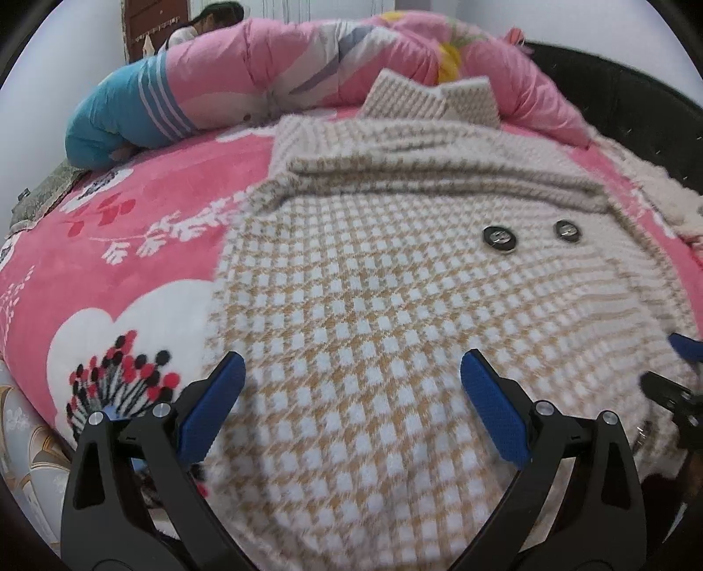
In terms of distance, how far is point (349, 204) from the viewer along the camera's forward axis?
20.6 centimetres

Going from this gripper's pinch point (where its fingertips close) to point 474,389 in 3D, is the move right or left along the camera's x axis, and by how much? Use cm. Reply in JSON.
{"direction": "right", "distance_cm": 4.9}

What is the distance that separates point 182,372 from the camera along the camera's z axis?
111 millimetres

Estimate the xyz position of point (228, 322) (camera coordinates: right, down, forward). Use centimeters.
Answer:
(-6.3, 2.2, 12.5)

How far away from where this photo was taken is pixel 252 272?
149mm

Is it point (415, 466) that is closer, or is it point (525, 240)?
point (415, 466)

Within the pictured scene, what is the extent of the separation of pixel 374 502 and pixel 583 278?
0.604 feet

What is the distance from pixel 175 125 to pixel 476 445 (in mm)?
692

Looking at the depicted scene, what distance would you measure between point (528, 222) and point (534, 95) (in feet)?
1.92

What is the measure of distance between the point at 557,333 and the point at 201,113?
66.5cm

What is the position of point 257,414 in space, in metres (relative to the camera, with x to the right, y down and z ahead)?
(-0.041, 0.058, 0.100)

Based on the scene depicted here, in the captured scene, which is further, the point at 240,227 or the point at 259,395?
the point at 240,227

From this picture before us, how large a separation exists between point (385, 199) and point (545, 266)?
13.4 centimetres

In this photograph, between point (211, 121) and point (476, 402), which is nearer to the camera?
point (476, 402)

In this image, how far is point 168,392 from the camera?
4.06 inches

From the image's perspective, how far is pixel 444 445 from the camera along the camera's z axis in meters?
0.09

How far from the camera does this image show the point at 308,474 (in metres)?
0.08

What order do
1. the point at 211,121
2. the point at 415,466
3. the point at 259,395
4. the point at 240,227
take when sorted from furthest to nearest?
the point at 211,121
the point at 240,227
the point at 259,395
the point at 415,466

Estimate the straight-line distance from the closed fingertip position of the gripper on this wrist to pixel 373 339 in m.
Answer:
0.01

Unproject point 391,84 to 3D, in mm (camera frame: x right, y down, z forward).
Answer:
(60, -307, 342)

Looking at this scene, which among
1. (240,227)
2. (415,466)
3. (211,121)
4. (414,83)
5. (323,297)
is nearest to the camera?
(415,466)

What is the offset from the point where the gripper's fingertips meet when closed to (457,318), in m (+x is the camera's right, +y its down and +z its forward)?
(0.054, -0.014, 0.002)

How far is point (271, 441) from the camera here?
9.2cm

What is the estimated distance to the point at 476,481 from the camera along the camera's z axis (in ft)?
0.25

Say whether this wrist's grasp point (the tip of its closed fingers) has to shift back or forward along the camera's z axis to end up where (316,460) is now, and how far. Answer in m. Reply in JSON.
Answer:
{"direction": "back", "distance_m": 0.042}

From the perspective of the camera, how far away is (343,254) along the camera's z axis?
166mm

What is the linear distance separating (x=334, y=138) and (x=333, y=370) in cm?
22.5
